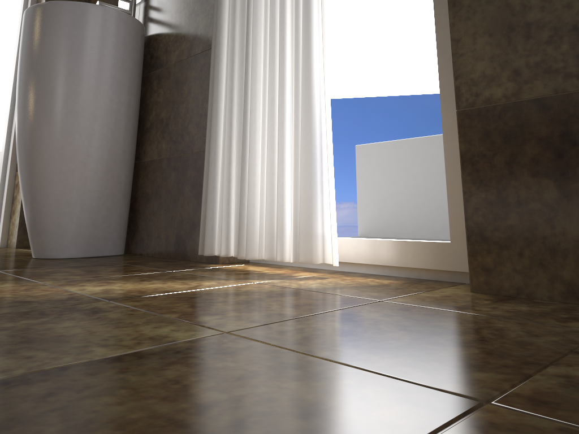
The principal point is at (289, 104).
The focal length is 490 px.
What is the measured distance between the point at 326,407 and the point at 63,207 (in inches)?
60.4

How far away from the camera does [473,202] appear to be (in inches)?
37.7

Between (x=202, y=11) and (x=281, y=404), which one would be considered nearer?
(x=281, y=404)

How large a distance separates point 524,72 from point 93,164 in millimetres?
1411

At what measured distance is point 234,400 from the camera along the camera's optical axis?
1.27 ft

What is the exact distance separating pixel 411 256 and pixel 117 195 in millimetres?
1130

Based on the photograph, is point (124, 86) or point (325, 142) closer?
point (325, 142)

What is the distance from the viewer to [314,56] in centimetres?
128

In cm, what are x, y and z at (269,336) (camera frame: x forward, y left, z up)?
(59, 2, -28)

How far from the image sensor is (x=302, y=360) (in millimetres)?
493

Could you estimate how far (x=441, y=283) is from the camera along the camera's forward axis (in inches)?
41.4

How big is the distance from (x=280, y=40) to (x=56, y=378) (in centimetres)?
105

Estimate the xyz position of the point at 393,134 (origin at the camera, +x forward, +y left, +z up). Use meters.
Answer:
(15.50, -3.31, -0.96)

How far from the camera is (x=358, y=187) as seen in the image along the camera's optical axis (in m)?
4.33

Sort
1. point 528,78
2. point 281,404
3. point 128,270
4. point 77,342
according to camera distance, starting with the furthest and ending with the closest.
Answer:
point 128,270, point 528,78, point 77,342, point 281,404

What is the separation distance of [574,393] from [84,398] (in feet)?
1.31

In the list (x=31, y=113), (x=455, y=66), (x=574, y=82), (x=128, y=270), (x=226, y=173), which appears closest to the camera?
(x=574, y=82)

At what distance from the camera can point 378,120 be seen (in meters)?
15.7

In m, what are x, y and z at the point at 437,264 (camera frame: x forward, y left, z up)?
(1.10, -0.33, -0.36)

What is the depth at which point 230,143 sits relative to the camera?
4.77ft

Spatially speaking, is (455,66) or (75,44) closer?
(455,66)

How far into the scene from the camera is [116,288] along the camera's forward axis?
39.0 inches

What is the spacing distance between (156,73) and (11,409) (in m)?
1.66
